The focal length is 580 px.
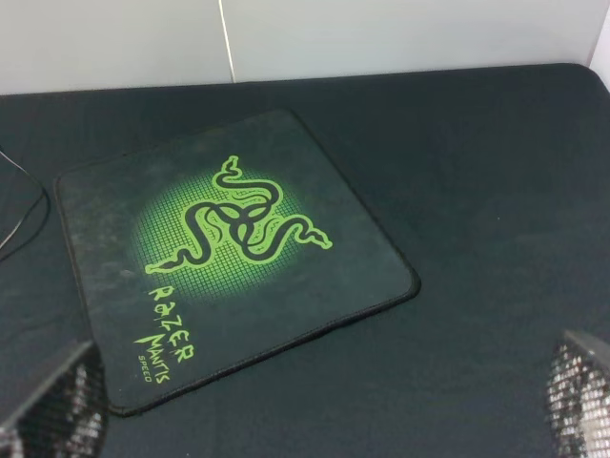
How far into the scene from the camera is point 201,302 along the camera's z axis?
0.448 m

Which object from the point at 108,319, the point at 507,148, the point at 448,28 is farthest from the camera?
the point at 448,28

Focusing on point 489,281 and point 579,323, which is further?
point 489,281

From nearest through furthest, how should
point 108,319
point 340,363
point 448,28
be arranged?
point 340,363, point 108,319, point 448,28

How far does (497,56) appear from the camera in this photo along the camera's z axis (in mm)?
643

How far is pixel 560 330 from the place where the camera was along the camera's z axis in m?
0.420

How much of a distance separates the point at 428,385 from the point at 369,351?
0.046 m

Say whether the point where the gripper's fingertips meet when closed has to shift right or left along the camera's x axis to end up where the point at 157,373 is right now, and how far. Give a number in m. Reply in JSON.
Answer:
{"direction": "left", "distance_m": 0.107}

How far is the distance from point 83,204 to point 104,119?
125 mm

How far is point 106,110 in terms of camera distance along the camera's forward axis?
0.626m

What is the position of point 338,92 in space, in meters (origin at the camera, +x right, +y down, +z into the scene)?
(0.035, -0.150, 0.630)

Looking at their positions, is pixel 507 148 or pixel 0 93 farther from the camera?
pixel 0 93

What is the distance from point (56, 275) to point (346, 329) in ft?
0.793

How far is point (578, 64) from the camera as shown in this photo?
25.40 inches

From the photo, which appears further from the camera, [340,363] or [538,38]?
[538,38]

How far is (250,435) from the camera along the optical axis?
0.380 meters

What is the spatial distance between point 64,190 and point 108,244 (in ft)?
0.297

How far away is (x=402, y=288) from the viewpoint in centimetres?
44.7

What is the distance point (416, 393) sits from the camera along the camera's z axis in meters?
0.393

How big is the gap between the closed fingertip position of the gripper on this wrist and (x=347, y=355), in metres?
0.301

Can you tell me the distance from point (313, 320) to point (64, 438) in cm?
33.9

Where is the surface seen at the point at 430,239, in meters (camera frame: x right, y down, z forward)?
(0.103, 0.007, 0.483)

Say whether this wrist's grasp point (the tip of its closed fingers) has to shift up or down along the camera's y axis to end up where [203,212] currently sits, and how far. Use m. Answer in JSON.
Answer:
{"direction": "up", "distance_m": 0.046}

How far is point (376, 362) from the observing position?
41.0 cm

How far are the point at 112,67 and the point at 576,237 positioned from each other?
49.4 centimetres

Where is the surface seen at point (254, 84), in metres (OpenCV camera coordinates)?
(-0.058, -0.162, 0.645)

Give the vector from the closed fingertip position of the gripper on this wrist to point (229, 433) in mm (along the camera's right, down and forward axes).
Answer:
(-53, 102, 261)
